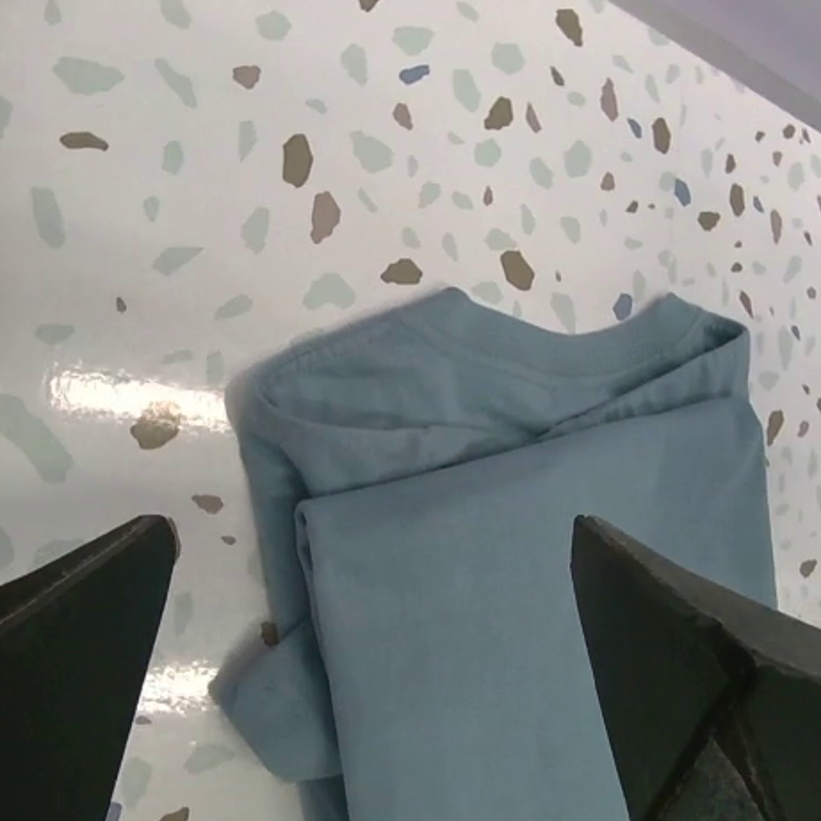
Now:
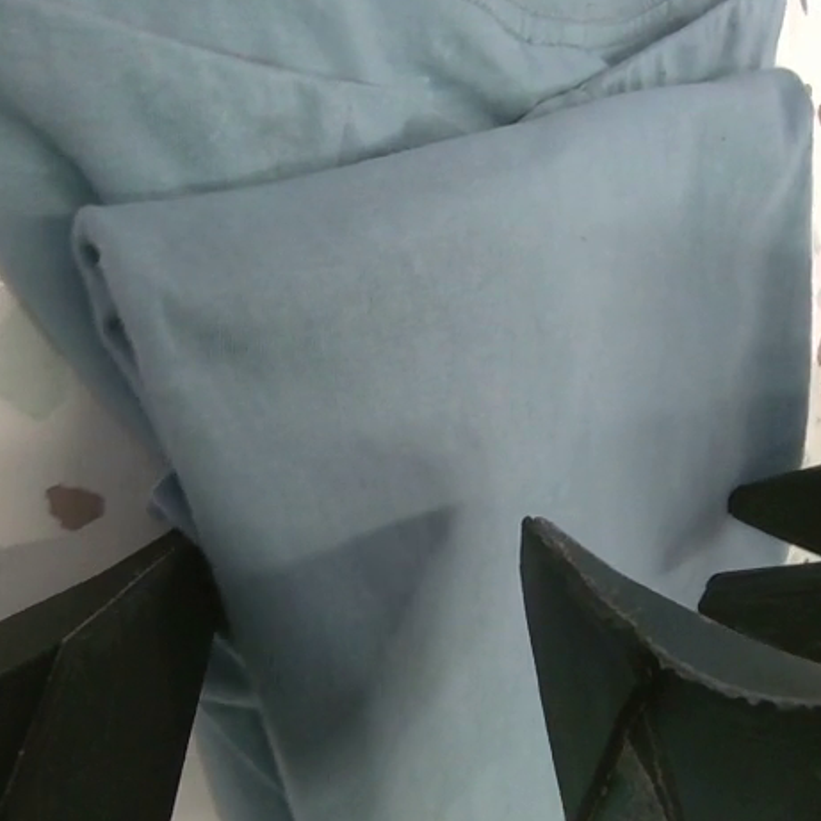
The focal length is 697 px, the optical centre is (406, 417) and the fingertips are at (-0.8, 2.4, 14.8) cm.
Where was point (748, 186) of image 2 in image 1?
[709, 476]
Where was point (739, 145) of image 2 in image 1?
[699, 451]
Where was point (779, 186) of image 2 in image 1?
[736, 475]
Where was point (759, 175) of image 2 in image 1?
[717, 469]
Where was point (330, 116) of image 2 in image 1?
[423, 448]
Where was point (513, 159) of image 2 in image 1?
[527, 468]
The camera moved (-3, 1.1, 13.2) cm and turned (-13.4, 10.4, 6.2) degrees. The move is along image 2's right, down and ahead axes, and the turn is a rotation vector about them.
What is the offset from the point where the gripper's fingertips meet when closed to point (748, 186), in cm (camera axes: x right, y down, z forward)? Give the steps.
Match in image 1: (709, 476)
Lens distortion: small
Corrected for the turn = (709, 476) rotated by (13.4, -10.4, -6.2) degrees = (566, 288)
Parallax in x = 566 - 748 = -182 px
Pixels from centre = 566 - 406 = 160 px
Depth = (focal length × move right - pixels from centre × move ahead) / parallax = (697 × (-3) - 160 × 13.2) / (-182) = (-2091 - 2112) / (-182) = -4203 / (-182) = 23.1 cm
Right of the camera ≈ 11.5 cm
Down from the camera ≈ -7.8 cm
Offset = (right, down, depth) - fingertips = (11.5, -7.8, 23.1) - (-0.8, 2.4, 14.8) = (12.3, -10.2, 8.3) cm
Is that point where the fingertips would close? no
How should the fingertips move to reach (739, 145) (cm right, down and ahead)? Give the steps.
Match in image 1: (699, 451)
Lens distortion: small
Corrected for the turn = (699, 451) rotated by (13.4, -10.4, -6.2) degrees = (557, 265)
Parallax in x = 557 - 739 = -182 px
Pixels from centre = 557 - 406 = 151 px
Depth = (focal length × move right - pixels from centre × move ahead) / parallax = (697 × (-3) - 151 × 13.2) / (-182) = (-2091 - 1993.2) / (-182) = -4084.2 / (-182) = 22.4 cm
Right of the camera ≈ 10.8 cm
Down from the camera ≈ -8.9 cm
Offset = (right, down, depth) - fingertips = (10.8, -8.9, 22.4) - (-0.8, 2.4, 14.8) = (11.6, -11.3, 7.6) cm
Is that point where the fingertips would close? no
